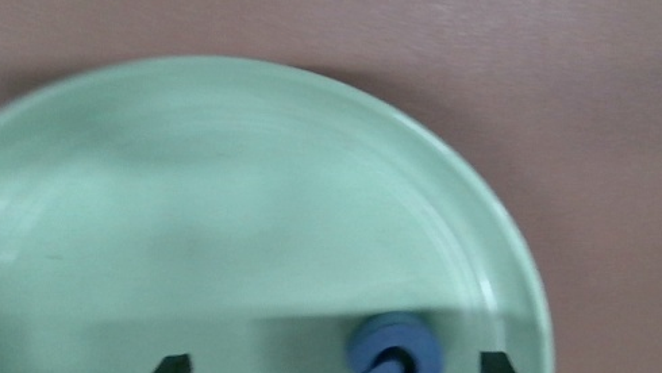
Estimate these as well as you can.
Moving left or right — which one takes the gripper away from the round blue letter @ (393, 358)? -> Left.
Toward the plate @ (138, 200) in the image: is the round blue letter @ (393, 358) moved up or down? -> Up.
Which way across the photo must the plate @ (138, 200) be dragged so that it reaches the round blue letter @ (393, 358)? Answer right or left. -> Right.
